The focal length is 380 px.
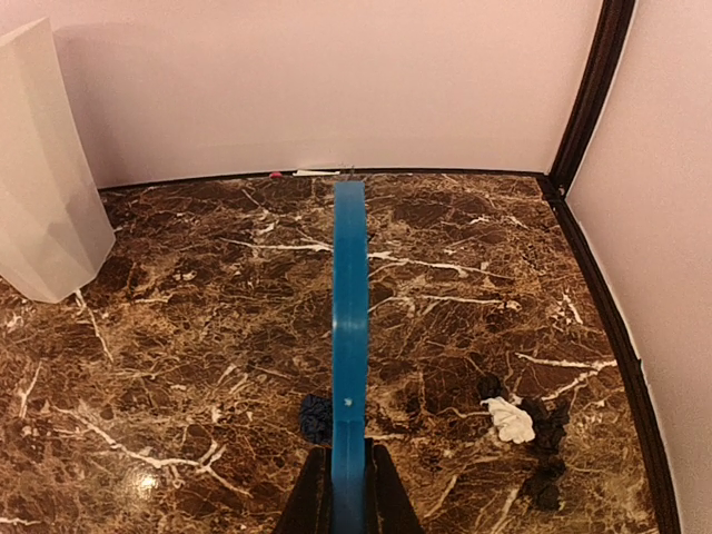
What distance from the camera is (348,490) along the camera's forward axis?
0.249 feet

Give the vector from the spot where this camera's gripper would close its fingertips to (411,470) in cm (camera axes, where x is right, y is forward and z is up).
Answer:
(5.1, 17.6, -10.8)

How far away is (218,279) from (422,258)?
8.68 inches

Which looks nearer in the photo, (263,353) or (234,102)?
(263,353)

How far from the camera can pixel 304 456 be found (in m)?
0.279

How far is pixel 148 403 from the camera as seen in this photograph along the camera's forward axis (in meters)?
0.305

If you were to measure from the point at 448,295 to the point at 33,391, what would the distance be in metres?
0.461

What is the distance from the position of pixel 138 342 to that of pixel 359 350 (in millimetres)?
346

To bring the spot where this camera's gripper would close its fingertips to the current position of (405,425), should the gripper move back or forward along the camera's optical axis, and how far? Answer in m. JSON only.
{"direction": "forward", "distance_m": 0.201}

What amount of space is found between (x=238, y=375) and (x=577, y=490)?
0.317 meters

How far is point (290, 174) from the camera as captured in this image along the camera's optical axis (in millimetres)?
533

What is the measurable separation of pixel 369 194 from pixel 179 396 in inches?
12.67

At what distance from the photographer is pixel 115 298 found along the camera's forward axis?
1.250 feet

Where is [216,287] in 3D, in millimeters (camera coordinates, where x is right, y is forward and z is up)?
(-137, 389, -21)

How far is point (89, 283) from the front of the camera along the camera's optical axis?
395 millimetres

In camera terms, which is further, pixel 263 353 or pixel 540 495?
pixel 263 353

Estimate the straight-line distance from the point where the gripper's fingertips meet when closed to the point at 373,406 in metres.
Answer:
0.223

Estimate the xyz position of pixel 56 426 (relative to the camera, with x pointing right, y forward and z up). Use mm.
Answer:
(-288, 281, -158)

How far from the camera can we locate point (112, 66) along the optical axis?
0.385m

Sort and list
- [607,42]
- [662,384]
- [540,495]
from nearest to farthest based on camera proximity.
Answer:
[540,495] → [662,384] → [607,42]

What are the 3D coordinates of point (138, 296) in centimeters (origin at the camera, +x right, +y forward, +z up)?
(-23.1, 38.3, -3.2)

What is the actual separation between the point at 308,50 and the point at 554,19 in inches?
12.22

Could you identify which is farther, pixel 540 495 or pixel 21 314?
pixel 21 314

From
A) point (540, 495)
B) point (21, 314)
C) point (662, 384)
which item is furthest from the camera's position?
point (21, 314)

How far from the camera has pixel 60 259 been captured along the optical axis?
1.132 ft

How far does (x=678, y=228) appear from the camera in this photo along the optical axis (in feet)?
0.979

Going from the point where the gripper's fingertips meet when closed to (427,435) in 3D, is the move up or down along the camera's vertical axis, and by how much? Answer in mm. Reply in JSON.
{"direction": "down", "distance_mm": 85}
